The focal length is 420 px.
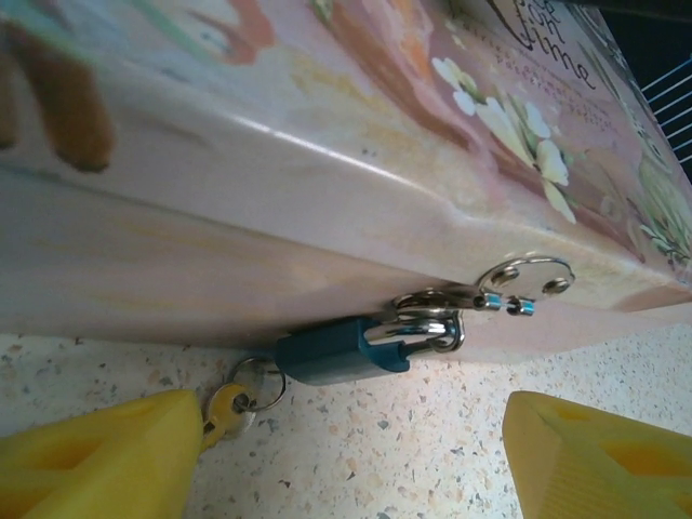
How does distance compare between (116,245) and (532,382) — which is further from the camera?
(532,382)

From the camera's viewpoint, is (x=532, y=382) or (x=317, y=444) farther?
(x=532, y=382)

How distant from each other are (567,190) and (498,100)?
22 millimetres

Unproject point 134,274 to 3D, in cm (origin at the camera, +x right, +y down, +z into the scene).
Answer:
(-3.4, 0.2, 6.8)

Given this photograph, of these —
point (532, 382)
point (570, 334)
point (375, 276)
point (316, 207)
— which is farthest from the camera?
point (532, 382)

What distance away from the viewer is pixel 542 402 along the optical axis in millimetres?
82

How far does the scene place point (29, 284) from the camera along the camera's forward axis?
0.07m

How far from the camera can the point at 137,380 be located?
0.334ft

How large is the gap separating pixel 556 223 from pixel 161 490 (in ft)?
0.28

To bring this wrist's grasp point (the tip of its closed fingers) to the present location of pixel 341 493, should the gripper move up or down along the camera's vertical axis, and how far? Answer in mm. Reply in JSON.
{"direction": "down", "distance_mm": 33}

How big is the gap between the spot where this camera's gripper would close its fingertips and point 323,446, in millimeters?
36

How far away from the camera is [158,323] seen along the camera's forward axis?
9.2 centimetres

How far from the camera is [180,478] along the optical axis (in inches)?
3.29

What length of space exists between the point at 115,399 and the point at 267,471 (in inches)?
1.67

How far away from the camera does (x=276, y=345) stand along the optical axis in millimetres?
111

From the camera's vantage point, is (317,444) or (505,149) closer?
(505,149)

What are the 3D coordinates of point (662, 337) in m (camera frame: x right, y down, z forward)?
(0.234, 0.058, 0.307)

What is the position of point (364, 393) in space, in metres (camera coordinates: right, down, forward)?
(0.006, 0.044, 0.138)

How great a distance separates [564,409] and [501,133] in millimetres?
53

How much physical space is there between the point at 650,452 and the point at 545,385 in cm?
13.9

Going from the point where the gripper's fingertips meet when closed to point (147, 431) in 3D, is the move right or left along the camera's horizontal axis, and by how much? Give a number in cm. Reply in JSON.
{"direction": "left", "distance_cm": 3.5}

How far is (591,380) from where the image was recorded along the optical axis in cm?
22.5

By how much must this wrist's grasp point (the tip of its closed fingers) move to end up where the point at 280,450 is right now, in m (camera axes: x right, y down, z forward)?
(-0.019, 0.018, 0.021)

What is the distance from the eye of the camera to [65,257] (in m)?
0.06

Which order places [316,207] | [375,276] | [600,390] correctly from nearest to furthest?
[316,207] → [375,276] → [600,390]

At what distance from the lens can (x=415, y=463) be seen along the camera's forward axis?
0.452 feet

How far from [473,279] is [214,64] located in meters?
0.06
